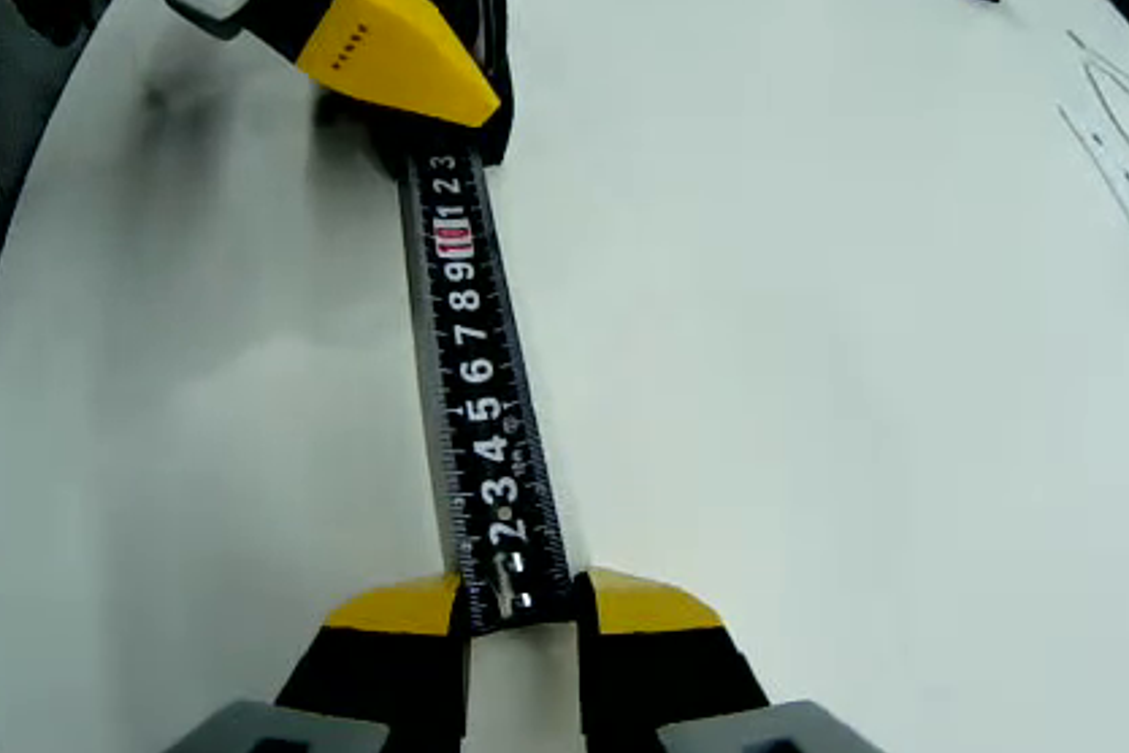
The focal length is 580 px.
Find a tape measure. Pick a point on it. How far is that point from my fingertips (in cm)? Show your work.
Where the fingertips would meet: at (522, 568), depth ≈ 12.5 cm
Tape measure: at (485, 445), depth ≈ 12.2 cm
Ahead = object depth - fingertip depth = 12.2 - 12.5 = -0.3 cm
Right of the fingertips ≈ -0.8 cm
Down from the fingertips ≈ -3.1 cm
Distance = √(ahead² + right² + down²) = √((-0.3)² + (-0.8)² + (-3.1)²) = 3.2 cm
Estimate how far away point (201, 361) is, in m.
0.150
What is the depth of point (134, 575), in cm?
12.0
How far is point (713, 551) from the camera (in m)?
0.126
